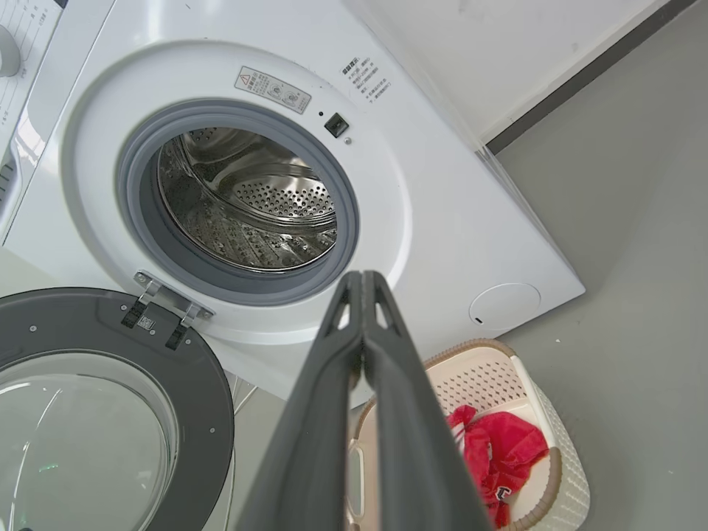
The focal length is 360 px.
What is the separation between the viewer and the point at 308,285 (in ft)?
1.975

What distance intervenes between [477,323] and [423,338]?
0.096 meters

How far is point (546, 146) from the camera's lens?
886 millimetres

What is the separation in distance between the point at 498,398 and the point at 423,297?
203 millimetres

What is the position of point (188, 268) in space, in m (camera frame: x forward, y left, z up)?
(0.600, 0.274, -0.005)

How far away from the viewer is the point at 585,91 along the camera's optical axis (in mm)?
893

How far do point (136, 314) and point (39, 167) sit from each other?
241 millimetres

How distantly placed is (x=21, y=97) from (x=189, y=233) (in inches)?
11.31

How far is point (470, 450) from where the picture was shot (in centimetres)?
51.3

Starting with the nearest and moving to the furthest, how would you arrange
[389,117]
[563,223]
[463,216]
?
[389,117]
[463,216]
[563,223]

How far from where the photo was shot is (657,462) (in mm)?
415

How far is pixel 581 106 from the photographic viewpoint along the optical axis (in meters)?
0.873

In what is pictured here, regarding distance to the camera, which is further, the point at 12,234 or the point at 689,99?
the point at 689,99

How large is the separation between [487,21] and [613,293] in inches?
26.50

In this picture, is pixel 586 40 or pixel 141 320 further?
pixel 586 40

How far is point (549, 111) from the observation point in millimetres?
937

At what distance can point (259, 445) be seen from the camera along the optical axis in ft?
3.562

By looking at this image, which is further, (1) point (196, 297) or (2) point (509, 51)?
(2) point (509, 51)

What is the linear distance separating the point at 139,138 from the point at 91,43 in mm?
108

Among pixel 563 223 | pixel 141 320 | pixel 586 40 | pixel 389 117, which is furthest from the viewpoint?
pixel 586 40

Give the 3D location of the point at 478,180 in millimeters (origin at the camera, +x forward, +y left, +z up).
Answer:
(449, -153, 106)

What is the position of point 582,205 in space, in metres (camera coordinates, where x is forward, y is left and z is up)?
(0.708, -0.449, 0.119)

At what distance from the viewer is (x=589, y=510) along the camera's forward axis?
438 mm
